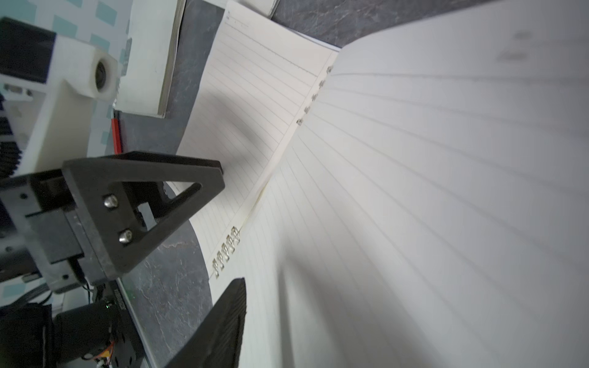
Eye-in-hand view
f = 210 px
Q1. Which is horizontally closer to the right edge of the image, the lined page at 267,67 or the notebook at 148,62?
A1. The lined page.

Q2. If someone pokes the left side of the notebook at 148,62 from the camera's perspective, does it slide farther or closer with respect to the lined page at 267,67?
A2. Closer.

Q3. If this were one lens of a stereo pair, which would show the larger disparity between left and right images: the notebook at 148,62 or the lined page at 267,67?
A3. The lined page.

